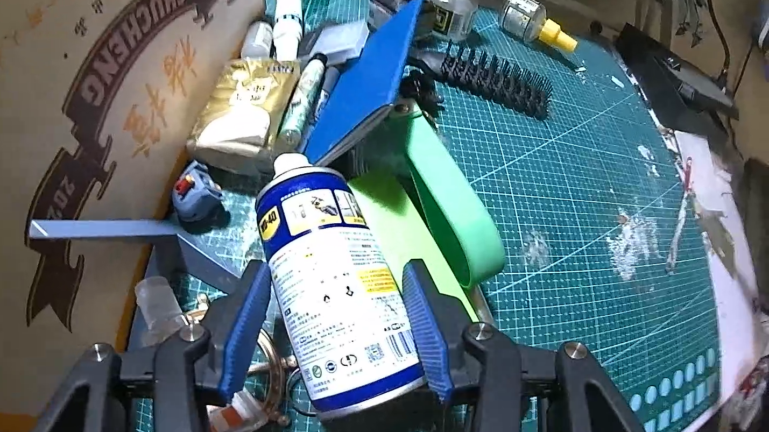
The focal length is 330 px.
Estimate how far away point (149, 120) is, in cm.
13.7
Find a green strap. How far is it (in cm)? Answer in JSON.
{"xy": [452, 201], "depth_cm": 12.8}
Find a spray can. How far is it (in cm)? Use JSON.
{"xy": [339, 282], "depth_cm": 10.6}
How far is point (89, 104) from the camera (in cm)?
9.4
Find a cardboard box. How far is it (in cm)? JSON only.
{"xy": [70, 83], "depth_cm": 8.2}
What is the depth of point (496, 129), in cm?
21.0
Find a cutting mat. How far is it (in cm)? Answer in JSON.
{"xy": [581, 212], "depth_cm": 17.6}
